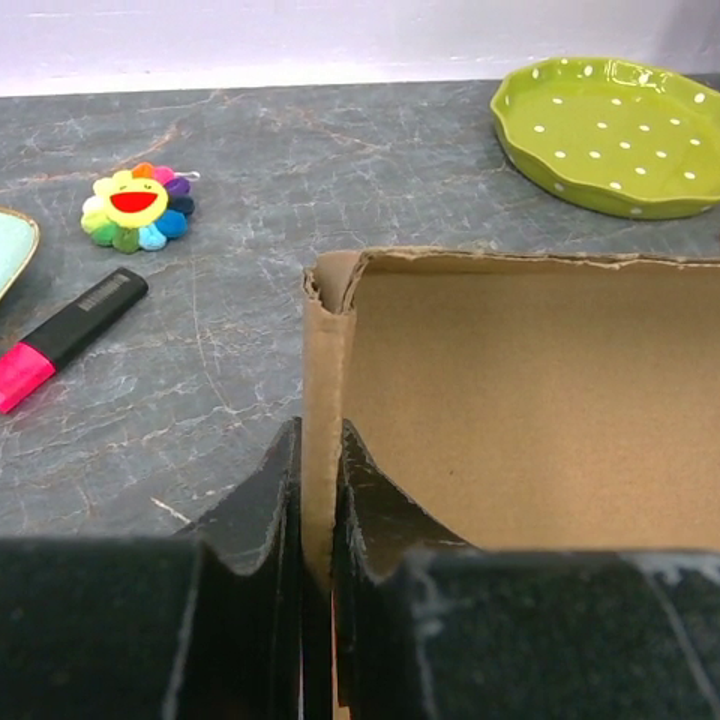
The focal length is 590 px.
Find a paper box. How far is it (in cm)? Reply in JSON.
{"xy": [561, 404], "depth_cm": 17.0}
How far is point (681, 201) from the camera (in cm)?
37.7
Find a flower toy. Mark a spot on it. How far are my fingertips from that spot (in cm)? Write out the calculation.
Where the fingertips would meet: pixel (321, 435), depth: about 14.9 cm
Flower toy: pixel (137, 209), depth: about 36.8 cm
Forward = object depth - fingertip depth = 36.8 - 14.9 = 21.9 cm
Right of the fingertips: about -11.8 cm
Down from the fingertips: about -11.4 cm
Distance = sqrt(forward^2 + right^2 + down^2) = sqrt(21.9^2 + (-11.8)^2 + (-11.4)^2) = 27.4 cm
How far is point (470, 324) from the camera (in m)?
0.166
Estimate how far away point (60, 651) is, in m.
0.031
